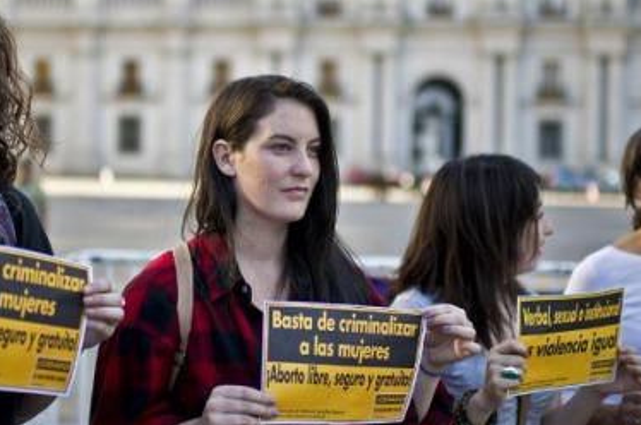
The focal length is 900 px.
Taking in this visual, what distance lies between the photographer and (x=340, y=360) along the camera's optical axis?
7.12 ft

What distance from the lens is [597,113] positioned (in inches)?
1448

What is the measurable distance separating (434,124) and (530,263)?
118 ft

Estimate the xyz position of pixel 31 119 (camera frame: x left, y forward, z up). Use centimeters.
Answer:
(74, 225, 24)

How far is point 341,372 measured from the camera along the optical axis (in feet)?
7.11

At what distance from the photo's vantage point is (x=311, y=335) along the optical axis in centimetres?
213

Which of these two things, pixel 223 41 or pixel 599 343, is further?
pixel 223 41

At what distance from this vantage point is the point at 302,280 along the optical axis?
236 centimetres

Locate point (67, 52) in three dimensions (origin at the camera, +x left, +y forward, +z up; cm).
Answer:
(1122, 3907, 711)

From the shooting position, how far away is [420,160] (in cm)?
3814

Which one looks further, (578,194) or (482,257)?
(578,194)

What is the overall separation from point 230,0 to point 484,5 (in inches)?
426

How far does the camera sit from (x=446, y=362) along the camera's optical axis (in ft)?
7.66

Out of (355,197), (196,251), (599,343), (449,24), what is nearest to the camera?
(196,251)

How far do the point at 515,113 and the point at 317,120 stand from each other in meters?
36.0

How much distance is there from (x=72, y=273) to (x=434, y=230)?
121 centimetres

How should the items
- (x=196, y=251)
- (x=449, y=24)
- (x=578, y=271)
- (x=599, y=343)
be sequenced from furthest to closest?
(x=449, y=24), (x=578, y=271), (x=599, y=343), (x=196, y=251)

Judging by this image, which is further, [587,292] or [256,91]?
[587,292]

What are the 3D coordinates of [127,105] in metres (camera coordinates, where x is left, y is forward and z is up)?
(8.42, 38.64, 4.67)

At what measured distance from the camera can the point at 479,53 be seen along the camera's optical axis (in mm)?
37525

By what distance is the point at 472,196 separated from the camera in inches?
106

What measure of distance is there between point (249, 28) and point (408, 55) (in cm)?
689

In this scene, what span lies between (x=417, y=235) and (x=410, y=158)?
35.3m
